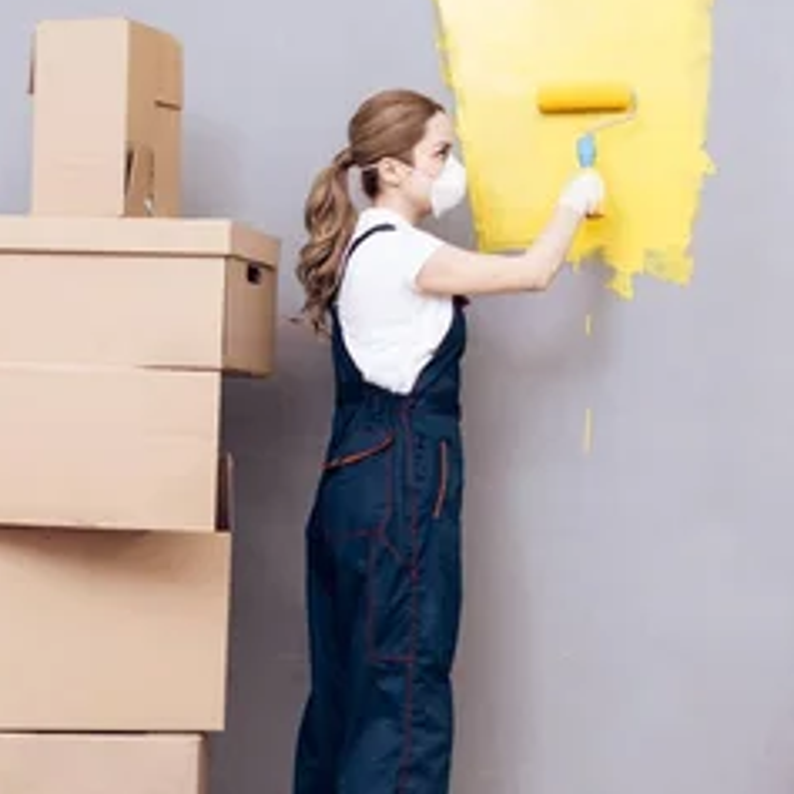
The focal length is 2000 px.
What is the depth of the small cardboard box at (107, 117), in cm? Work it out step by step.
Opposite edges: (107, 17), (107, 217)
True size ≈ 26.9 cm
Size in the image = 217 - 17 = 200 px
Distance = focal length * true size / size in the image = 2000 * 26.9 / 200 = 269.0 cm
